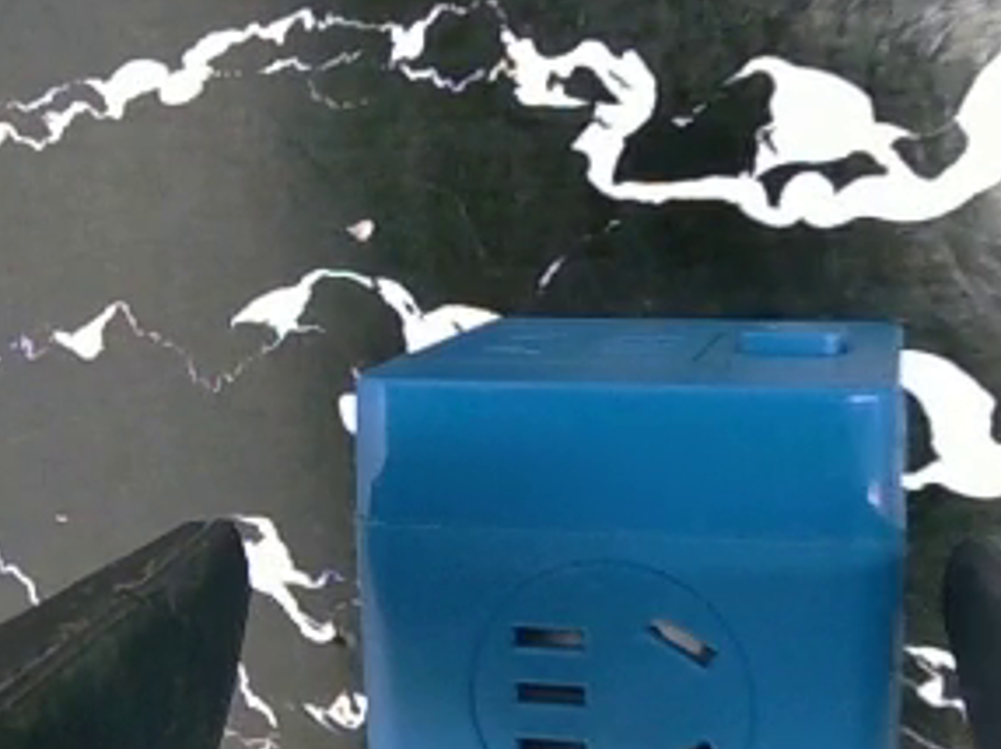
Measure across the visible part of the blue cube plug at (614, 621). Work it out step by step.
True size ~ 5.8 cm
Endpoints: (362, 621), (901, 621)
Apparent size = 901 - 362 = 539 px
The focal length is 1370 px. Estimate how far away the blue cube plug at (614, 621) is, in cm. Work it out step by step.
Distance from the camera = focal length * true size / apparent size = 1370 * 5.8 / 539 = 14.7 cm
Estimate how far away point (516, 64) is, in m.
0.197
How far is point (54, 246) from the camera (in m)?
0.216
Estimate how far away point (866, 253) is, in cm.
19.1
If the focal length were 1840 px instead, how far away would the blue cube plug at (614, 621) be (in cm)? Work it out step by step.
Distance from the camera = focal length * true size / apparent size = 1840 * 5.8 / 539 = 19.8 cm
